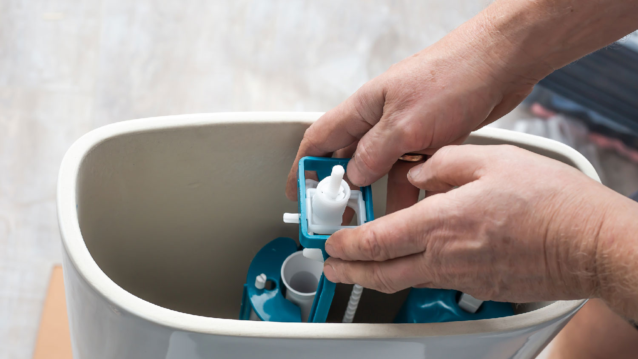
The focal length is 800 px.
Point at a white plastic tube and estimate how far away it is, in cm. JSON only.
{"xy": [301, 280], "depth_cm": 61.3}
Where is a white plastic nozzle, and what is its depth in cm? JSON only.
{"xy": [330, 199], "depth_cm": 49.3}
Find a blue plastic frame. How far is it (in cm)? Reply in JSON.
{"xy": [321, 240], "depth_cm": 49.8}
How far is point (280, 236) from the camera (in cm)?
64.6
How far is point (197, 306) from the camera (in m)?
0.669
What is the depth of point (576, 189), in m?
0.455
